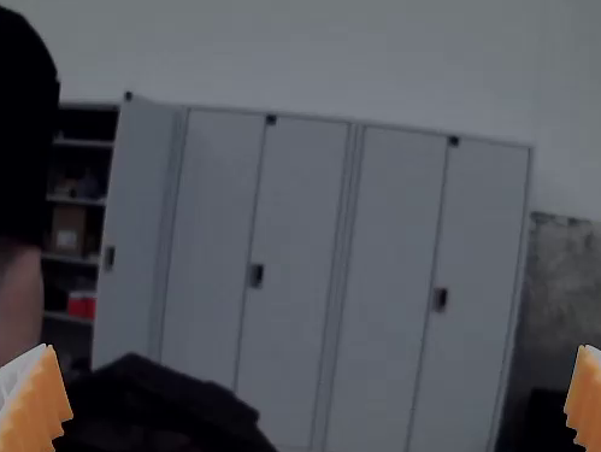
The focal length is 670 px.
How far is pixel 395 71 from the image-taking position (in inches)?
157.51

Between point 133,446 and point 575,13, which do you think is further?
point 575,13

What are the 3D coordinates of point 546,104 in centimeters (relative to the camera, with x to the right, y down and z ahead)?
(155.3, -79.0, 391.4)

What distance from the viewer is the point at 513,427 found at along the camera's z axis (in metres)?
3.923

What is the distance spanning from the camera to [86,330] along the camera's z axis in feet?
13.741

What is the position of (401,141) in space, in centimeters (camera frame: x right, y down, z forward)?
(53.9, -45.4, 350.8)

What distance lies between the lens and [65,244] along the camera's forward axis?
3.960 meters

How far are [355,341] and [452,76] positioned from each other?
1.742m

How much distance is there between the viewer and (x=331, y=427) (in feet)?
11.658

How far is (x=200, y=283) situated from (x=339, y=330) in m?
0.811

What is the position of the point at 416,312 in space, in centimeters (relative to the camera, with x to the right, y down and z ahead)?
(61.7, 46.2, 349.9)

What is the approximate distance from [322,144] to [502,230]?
108.0cm

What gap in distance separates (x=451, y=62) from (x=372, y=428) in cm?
226.3

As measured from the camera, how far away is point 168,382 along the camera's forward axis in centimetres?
104.3

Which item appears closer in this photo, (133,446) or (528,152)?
(133,446)

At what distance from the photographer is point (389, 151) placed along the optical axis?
351.8 centimetres

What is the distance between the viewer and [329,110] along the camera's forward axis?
403.7 cm

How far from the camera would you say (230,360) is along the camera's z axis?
363.5cm

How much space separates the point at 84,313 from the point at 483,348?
2.350m

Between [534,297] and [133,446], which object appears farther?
[534,297]

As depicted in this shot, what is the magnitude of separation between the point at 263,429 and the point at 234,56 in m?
2.293
